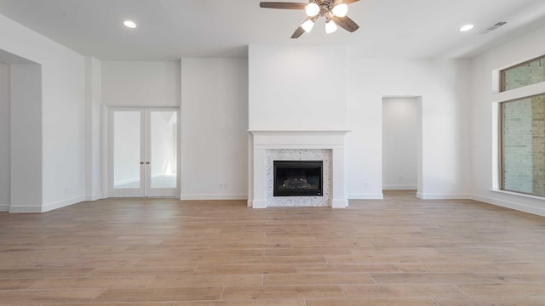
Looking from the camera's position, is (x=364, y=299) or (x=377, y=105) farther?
(x=377, y=105)

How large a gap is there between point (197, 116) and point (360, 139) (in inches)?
147

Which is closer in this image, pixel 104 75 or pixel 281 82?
pixel 281 82

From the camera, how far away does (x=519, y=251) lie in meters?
2.61

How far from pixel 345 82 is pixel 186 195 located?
4143 mm

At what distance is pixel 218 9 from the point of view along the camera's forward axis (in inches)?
142

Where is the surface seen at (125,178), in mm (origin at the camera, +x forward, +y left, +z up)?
(5883, 3552, -628)

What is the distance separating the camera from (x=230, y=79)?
18.1ft

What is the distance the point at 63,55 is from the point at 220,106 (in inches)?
127

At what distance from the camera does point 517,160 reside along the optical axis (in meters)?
4.70

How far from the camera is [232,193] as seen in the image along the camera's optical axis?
18.2 ft

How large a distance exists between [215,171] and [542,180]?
6127 millimetres

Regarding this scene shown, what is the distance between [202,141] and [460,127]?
231 inches

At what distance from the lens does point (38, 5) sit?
3.47 metres

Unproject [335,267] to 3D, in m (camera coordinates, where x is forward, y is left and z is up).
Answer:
(2.25, -0.59, -1.06)

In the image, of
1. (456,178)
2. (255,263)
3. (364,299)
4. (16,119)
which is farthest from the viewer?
(456,178)

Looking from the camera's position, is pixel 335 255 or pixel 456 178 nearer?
pixel 335 255

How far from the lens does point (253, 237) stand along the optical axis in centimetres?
305

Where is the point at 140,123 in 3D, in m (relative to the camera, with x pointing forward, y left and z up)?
(5.88, 3.20, 0.71)

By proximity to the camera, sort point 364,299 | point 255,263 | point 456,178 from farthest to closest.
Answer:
1. point 456,178
2. point 255,263
3. point 364,299

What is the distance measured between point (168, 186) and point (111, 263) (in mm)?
3691

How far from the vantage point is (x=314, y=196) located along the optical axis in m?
4.83

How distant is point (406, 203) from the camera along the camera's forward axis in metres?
5.01
